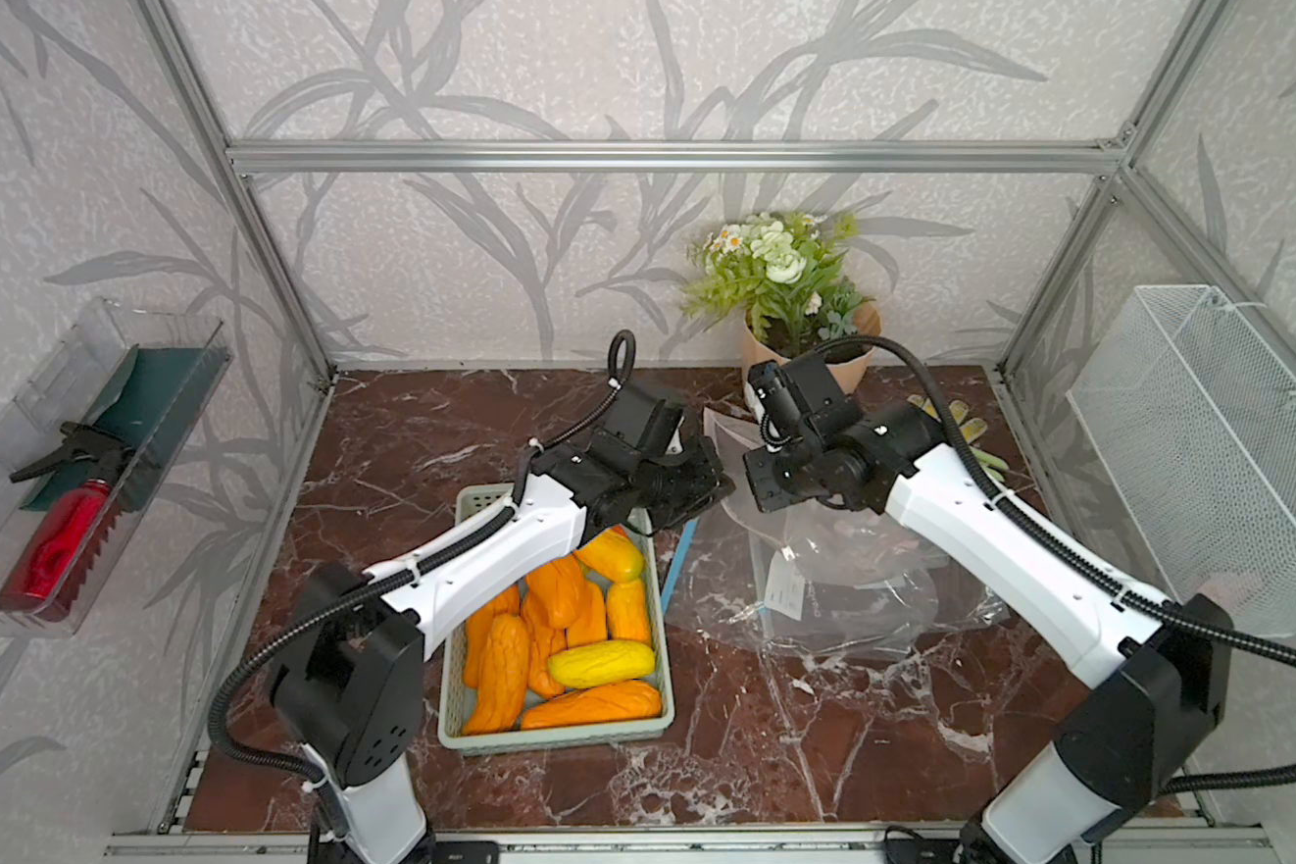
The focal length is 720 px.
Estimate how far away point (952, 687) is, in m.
0.888
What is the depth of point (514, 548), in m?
0.547
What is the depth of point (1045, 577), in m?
0.474
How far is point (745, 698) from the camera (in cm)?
87.7
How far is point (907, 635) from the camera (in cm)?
88.1
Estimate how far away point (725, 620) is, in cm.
93.7
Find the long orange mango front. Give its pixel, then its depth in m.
(604, 701), 0.820 m
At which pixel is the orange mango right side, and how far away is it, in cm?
(628, 599), 90.7 cm
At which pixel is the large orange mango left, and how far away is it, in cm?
(504, 673), 80.9 cm
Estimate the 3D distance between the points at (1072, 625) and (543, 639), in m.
0.580
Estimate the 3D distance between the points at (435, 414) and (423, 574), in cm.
71.5
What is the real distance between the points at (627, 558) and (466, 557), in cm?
41.0
